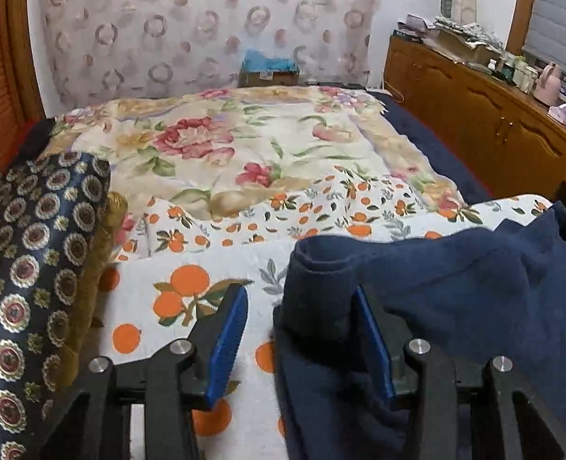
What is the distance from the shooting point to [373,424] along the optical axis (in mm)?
113

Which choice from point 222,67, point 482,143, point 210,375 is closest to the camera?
point 210,375

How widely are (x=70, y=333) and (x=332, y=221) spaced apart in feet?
1.529

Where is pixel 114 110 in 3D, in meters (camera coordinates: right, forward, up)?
(-0.675, 0.927, 0.460)

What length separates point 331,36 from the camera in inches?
61.82

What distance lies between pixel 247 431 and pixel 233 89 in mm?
1218

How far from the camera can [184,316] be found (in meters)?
0.168

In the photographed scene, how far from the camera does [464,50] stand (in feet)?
3.673

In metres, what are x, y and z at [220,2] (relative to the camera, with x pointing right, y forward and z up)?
(-0.400, 1.295, 1.347)

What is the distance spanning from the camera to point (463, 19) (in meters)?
1.208

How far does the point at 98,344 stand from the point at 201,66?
1842mm

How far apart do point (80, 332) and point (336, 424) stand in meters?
0.139

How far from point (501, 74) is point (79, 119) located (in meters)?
2.090

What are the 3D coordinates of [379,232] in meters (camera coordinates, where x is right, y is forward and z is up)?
(0.076, 0.221, -0.003)

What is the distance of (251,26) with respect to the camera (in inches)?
57.35

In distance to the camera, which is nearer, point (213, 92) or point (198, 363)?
point (198, 363)

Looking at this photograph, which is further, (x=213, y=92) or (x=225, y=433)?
(x=213, y=92)

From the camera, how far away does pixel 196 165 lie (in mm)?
744

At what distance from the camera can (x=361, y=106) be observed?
1089mm

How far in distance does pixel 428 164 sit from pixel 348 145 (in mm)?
264

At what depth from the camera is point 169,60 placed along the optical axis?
58.10 inches

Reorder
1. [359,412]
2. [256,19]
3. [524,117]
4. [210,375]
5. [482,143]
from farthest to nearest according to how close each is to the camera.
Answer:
[256,19] → [482,143] → [524,117] → [359,412] → [210,375]

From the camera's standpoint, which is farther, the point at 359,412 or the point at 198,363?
the point at 359,412
